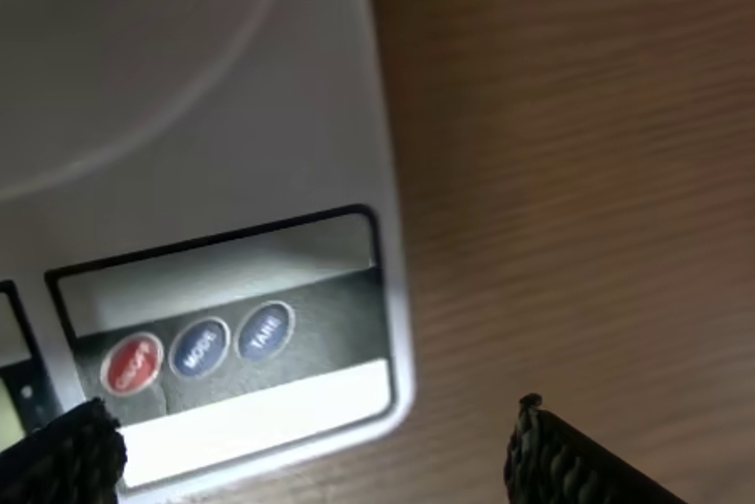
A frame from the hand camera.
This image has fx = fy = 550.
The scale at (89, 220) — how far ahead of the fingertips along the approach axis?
0.024 m
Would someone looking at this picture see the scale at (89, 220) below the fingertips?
no
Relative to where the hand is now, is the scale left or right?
left
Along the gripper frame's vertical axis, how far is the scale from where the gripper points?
0.032 m up
